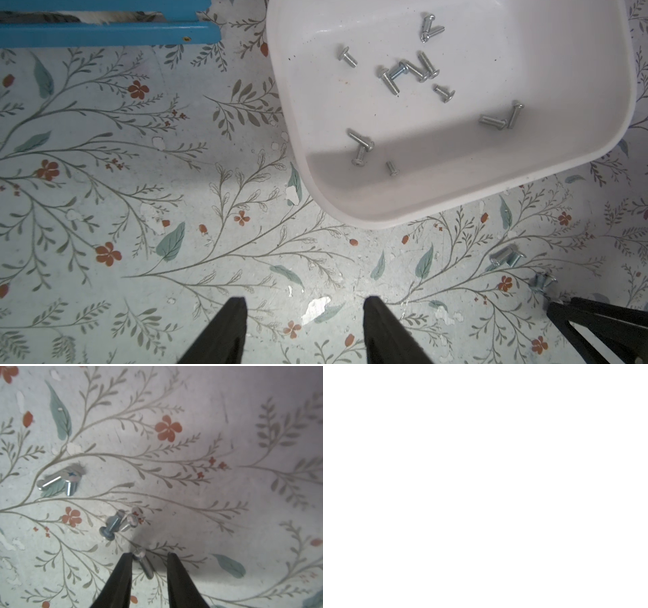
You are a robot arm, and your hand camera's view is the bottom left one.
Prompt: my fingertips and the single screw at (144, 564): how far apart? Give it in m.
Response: 0.009

